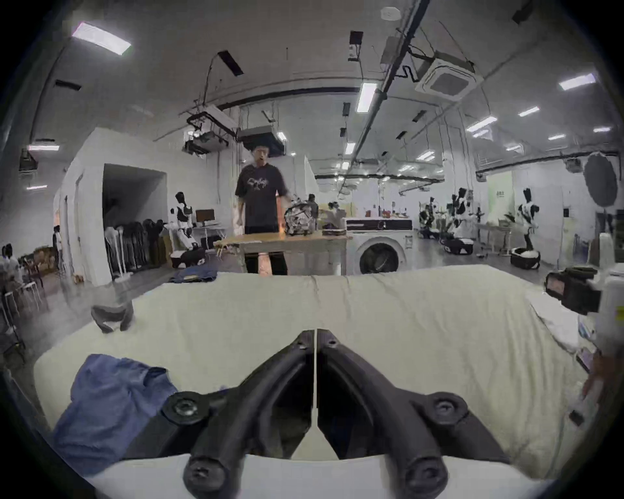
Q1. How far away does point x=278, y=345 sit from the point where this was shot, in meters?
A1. About 0.418 m.

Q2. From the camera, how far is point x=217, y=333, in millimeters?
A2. Its depth is about 443 mm.

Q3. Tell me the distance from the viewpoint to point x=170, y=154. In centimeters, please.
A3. About 365.3 cm from the camera.

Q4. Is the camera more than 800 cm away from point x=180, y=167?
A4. no

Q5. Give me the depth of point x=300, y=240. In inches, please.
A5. 50.7 in, roughly.

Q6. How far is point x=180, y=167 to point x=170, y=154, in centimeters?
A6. Around 49.7 cm.

